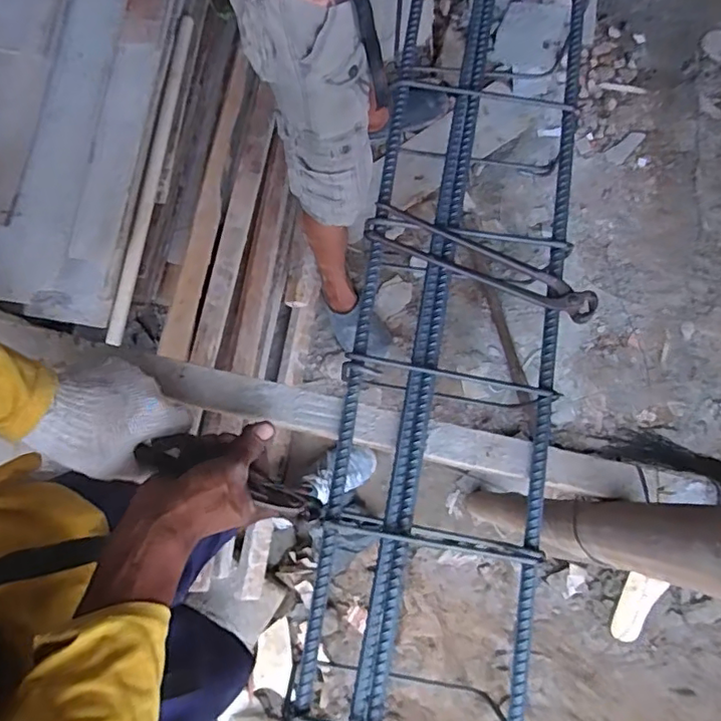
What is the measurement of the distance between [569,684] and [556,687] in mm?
36

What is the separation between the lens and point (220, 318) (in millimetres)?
1508

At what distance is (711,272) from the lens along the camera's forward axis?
1.664 metres

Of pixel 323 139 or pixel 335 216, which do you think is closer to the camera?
pixel 323 139

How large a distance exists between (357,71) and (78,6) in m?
1.000

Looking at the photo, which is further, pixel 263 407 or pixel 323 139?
pixel 323 139

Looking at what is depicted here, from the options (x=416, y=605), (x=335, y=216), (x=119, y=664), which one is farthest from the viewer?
(x=416, y=605)

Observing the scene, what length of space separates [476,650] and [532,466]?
114.4cm

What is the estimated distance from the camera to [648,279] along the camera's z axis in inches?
64.74

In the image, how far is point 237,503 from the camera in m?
0.485

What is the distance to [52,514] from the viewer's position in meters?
0.525

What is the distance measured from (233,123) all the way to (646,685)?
6.089ft

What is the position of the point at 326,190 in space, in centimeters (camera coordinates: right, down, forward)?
(-6.4, -32.4, 110.7)

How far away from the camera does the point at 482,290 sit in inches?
67.32

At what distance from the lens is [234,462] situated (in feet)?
1.637

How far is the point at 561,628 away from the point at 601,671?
13.2 cm

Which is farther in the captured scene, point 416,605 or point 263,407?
point 416,605

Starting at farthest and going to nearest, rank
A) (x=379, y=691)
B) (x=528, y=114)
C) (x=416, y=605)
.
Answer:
1. (x=528, y=114)
2. (x=416, y=605)
3. (x=379, y=691)

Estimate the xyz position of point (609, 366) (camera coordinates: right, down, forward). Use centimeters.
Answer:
(69.4, 1.5, 162.4)

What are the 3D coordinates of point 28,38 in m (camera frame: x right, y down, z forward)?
(-0.784, -0.760, 1.373)

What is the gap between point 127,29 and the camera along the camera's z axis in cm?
146.8

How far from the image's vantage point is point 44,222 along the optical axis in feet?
4.411

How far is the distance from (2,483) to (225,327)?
100.5cm
